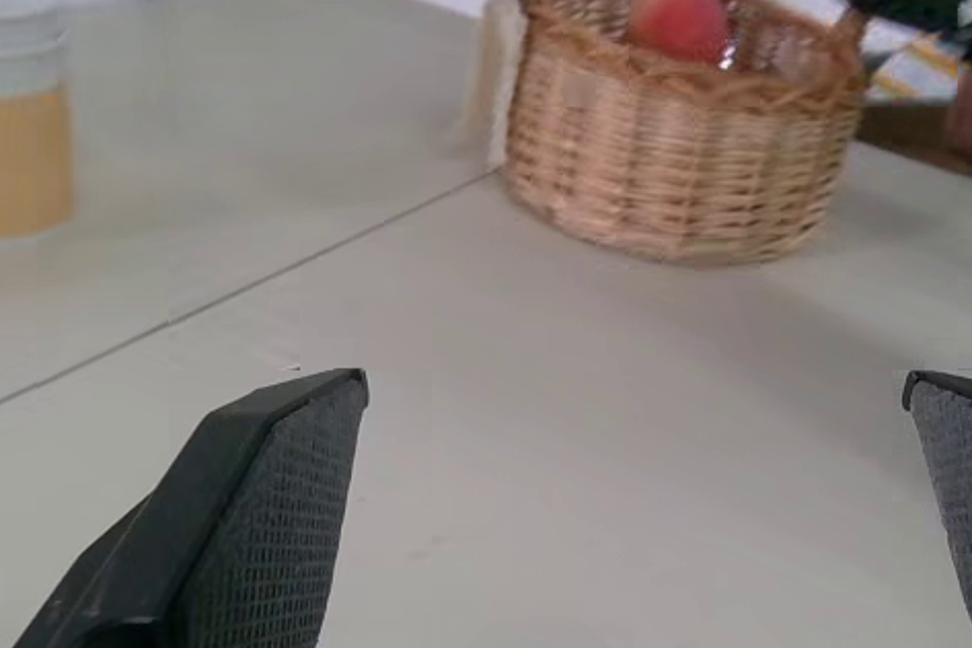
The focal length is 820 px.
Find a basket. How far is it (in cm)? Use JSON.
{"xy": [679, 132], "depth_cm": 39.1}
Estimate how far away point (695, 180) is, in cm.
40.3
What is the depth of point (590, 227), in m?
0.42
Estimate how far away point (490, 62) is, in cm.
45.7
